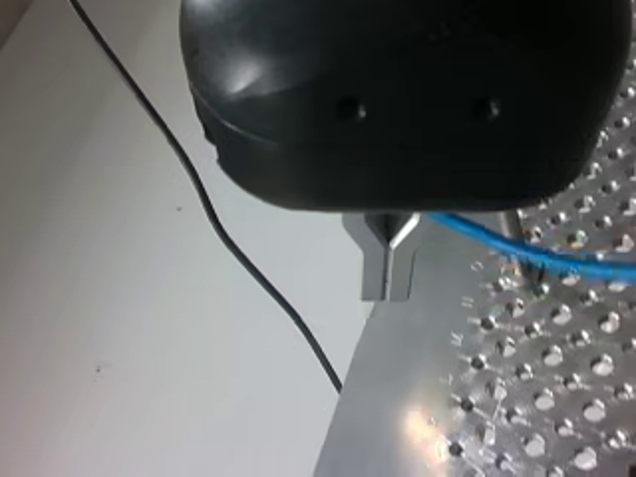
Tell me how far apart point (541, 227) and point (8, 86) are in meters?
2.183

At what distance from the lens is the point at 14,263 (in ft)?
5.248

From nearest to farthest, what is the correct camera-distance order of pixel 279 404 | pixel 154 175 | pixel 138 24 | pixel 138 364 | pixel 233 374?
pixel 279 404 < pixel 233 374 < pixel 138 364 < pixel 154 175 < pixel 138 24

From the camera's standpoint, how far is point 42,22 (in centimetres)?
222.8

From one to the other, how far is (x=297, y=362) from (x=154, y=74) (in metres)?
1.058

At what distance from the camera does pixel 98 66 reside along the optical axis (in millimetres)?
1922

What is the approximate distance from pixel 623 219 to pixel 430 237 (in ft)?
0.303

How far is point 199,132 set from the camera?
1564 mm

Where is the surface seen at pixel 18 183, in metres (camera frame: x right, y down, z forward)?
(-0.855, -0.156, 1.777)

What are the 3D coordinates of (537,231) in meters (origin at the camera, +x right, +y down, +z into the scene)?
(0.108, -0.003, 0.295)

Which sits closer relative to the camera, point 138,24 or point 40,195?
point 40,195

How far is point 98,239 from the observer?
151.0cm

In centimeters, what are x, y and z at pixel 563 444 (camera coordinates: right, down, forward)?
(10.0, 8.4, 24.2)

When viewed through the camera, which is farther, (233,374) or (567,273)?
(233,374)

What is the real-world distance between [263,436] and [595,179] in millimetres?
886

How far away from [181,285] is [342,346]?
422 millimetres

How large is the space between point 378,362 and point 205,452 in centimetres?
89.3

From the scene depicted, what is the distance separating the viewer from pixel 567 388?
253mm

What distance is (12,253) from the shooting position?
1.624m

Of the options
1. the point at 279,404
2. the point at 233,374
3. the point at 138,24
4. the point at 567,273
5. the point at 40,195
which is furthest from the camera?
the point at 138,24

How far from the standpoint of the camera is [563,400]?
0.823 feet

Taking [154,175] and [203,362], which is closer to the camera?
[203,362]

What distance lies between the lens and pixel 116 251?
4.789ft
